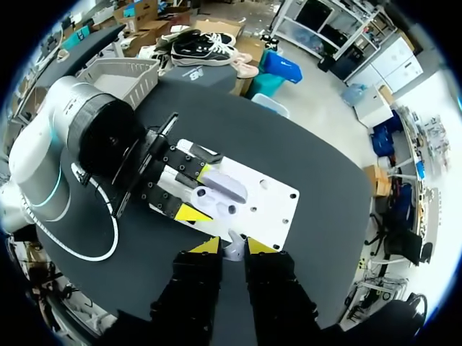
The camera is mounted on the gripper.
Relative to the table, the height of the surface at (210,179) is 0.172 metres.
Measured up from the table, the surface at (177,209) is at 0.159 metres.
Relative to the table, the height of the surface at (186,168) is 0.158 metres.
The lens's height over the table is 0.310 metres.
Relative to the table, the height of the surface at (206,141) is 0.000 metres.
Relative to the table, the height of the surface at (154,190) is 0.155 metres.
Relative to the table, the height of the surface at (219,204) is 0.165 metres.
